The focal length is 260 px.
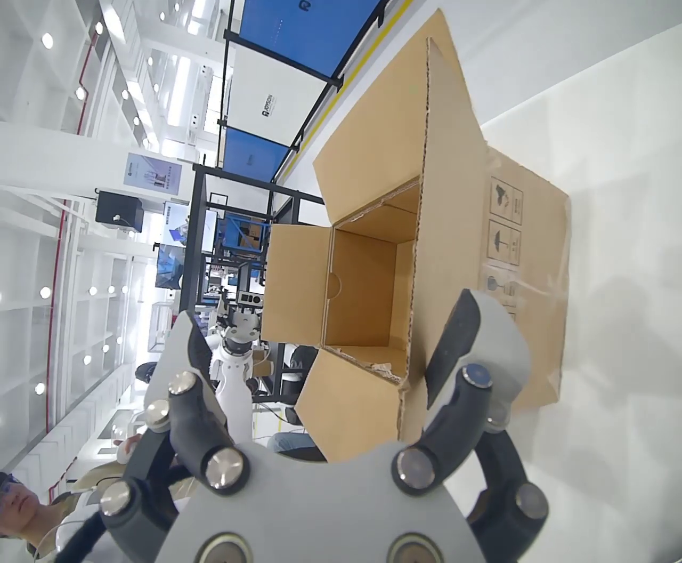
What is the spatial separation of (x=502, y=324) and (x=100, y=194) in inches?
168.91

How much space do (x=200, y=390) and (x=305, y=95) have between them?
11.327ft

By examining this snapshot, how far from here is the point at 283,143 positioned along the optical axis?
11.765 feet

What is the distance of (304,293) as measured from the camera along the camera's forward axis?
49.6 cm

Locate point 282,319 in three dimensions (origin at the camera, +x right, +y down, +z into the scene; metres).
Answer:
(-0.097, 0.067, 0.485)

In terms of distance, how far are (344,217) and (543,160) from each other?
0.287m

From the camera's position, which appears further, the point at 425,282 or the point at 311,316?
the point at 311,316

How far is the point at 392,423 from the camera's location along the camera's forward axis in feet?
0.898

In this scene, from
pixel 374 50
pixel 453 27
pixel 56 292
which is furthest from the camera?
pixel 56 292

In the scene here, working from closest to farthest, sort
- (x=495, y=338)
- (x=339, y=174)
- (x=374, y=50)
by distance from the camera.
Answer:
(x=495, y=338) < (x=339, y=174) < (x=374, y=50)

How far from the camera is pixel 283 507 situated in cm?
5.4

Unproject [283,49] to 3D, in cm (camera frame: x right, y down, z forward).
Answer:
(-46.6, -219.4, 224.1)

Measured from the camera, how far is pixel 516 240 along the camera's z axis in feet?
0.767

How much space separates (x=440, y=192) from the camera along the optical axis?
0.465ft

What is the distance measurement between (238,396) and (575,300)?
0.631 m

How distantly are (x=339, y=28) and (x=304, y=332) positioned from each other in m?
2.722

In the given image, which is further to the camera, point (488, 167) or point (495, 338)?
point (488, 167)

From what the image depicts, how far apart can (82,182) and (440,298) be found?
440.2cm

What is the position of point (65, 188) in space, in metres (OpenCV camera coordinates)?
(-3.278, -1.193, 2.926)

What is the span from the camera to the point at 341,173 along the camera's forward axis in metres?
0.409

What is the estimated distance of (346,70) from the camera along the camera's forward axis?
8.136 feet

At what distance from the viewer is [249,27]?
2057 mm

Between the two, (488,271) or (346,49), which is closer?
(488,271)
